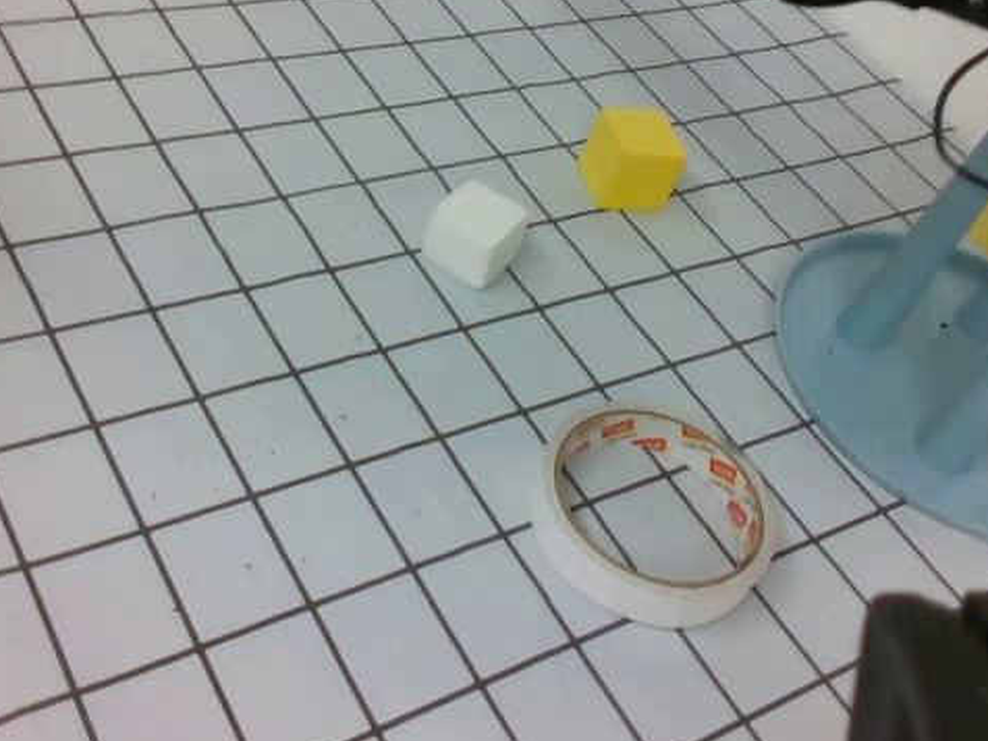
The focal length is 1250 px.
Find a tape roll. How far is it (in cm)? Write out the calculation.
Location: (650, 600)
Edges: (544, 463), (763, 573)
Size in pixels = √((763 − 544)² + (573 − 463)²) = 245 px
True size ≈ 8.5 cm
Distance = focal length × true size / size in pixels = 1250 × 8.5 / 245 = 43.4 cm
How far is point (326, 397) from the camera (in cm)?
47.6
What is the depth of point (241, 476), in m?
0.443
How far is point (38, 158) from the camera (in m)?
0.527
